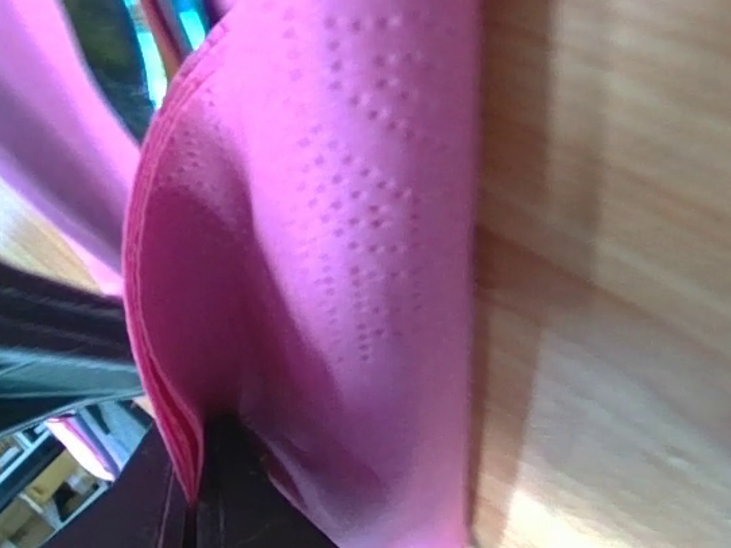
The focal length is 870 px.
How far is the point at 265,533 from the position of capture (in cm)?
8.7

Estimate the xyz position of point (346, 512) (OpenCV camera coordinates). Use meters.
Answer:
(-0.003, 0.035, 0.126)

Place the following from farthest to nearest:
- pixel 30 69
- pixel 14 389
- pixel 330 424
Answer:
pixel 14 389, pixel 30 69, pixel 330 424

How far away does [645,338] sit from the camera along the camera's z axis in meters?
0.084

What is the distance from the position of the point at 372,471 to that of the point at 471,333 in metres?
0.026

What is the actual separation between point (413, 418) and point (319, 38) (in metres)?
0.055

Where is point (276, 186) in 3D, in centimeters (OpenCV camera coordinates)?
(-0.9, -0.8, 8.4)

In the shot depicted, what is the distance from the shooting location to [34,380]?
0.574ft

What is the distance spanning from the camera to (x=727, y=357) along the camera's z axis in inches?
3.10

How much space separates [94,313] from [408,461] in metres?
0.078

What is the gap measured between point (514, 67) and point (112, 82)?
6.1 cm

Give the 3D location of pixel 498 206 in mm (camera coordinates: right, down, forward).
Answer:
(12, -6, 85)

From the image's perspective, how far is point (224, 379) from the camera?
117mm

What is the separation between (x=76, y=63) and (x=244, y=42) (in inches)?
2.50

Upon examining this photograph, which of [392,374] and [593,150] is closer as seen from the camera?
[593,150]

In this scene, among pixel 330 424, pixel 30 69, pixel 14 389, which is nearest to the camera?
pixel 330 424

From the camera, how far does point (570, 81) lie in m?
0.067

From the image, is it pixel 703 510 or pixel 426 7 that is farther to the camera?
pixel 703 510

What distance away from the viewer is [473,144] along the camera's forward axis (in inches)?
3.10

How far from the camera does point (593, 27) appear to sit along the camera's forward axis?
0.205 ft

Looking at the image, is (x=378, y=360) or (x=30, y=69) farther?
(x=30, y=69)

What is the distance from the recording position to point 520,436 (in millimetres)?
119
